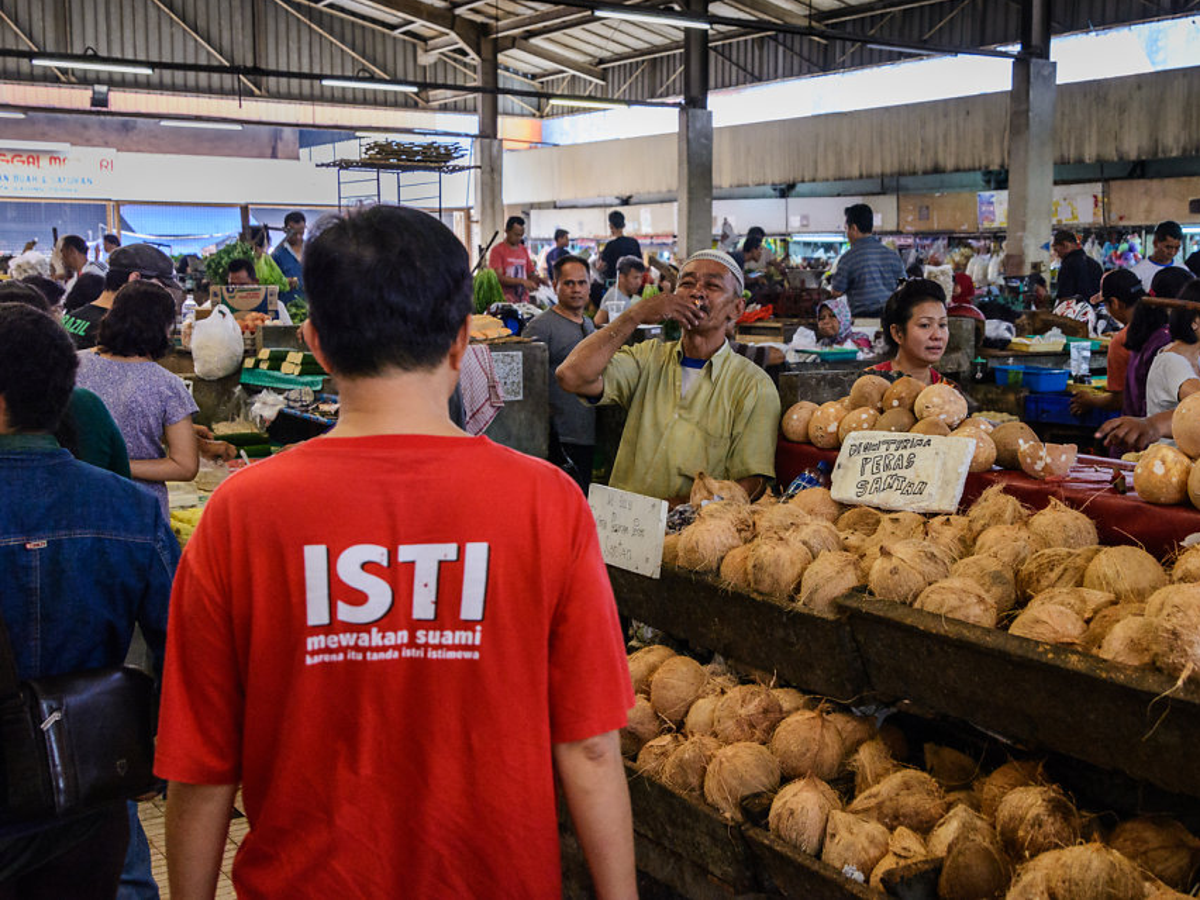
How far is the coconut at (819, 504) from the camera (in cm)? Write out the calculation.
Opposite edges: (799, 491), (838, 517)
Real span ≈ 12.8 cm
Apparent span = √((838 − 799)² + (517 − 491)²) = 47 px
Focal length ≈ 1200 px
Distance = focal length × real span / apparent span = 1200 × 12.8 / 47 = 326.8 cm
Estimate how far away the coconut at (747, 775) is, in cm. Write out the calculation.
Opposite edges: (704, 779), (780, 779)
Real span ≈ 16.7 cm
Apparent span = 780 − 704 = 76 px
Distance = focal length × real span / apparent span = 1200 × 16.7 / 76 = 263.7 cm
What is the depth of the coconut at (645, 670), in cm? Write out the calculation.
Opposite edges: (649, 645), (649, 693)
Real span ≈ 12.6 cm
Apparent span = 693 − 645 = 48 px
Distance = focal length × real span / apparent span = 1200 × 12.6 / 48 = 315.0 cm
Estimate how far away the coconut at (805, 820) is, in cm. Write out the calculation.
Opposite edges: (820, 779), (788, 843)
Real span ≈ 14.7 cm
Apparent span = √((820 − 788)² + (843 − 779)²) = 72 px
Distance = focal length × real span / apparent span = 1200 × 14.7 / 72 = 245.0 cm
